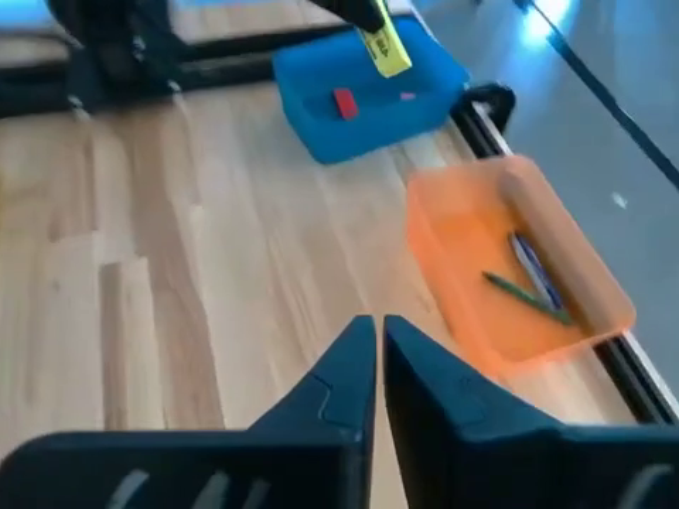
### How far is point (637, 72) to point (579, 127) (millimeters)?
547

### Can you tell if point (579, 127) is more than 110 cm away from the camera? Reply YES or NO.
YES.

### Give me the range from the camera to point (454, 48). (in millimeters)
2092

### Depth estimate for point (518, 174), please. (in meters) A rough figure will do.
0.44

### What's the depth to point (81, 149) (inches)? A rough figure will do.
19

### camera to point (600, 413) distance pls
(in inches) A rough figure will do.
15

